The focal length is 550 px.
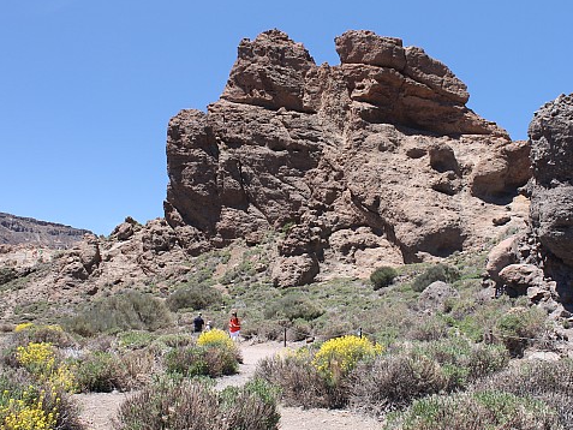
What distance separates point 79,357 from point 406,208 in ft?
72.3

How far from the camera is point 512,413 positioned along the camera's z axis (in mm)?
4676

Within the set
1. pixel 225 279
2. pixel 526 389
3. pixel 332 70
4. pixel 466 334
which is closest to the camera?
pixel 526 389

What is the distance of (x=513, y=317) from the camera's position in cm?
1150

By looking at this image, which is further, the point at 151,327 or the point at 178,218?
the point at 178,218

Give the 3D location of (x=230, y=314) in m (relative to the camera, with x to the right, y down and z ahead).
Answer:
(-2.54, 4.48, 24.91)

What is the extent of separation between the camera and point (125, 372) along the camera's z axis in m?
9.86

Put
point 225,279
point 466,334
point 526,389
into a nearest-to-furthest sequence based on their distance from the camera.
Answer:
point 526,389
point 466,334
point 225,279

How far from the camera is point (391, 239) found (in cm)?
3133

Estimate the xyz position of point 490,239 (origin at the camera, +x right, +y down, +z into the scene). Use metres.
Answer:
(10.58, 1.27, 27.97)

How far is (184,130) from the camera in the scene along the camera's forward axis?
3497 cm

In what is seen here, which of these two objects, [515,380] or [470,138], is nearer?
[515,380]

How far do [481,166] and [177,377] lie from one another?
28.5 metres

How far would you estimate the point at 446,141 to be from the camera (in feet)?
115

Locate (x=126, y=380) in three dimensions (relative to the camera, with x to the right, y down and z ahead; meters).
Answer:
(-2.80, 2.90, 9.77)

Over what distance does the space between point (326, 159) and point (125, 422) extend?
2976 centimetres

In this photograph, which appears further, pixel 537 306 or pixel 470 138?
pixel 470 138

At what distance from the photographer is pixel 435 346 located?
9.00 m

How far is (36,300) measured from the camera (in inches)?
1342

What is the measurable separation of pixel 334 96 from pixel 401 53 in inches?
203

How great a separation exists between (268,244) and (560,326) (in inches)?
853

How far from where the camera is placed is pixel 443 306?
17.3m

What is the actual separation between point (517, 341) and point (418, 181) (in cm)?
2193
